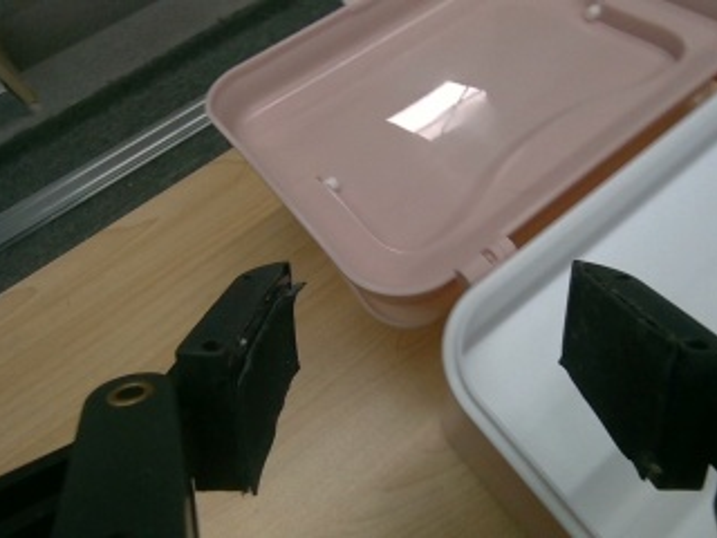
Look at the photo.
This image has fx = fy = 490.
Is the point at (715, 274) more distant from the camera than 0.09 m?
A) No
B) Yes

B

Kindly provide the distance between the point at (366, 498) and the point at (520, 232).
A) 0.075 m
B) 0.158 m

B

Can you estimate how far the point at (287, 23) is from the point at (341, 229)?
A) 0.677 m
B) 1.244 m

B

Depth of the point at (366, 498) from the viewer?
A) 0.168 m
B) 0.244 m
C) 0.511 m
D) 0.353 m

B

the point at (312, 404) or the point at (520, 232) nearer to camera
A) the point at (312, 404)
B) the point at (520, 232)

B

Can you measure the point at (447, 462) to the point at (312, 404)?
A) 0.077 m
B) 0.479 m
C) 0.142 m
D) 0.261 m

A

